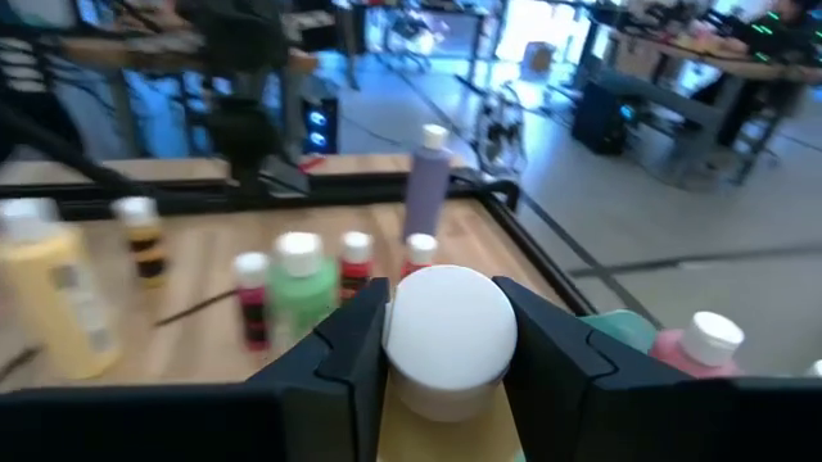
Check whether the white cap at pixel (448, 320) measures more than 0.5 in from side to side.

Yes

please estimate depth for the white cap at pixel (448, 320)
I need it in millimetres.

86 mm

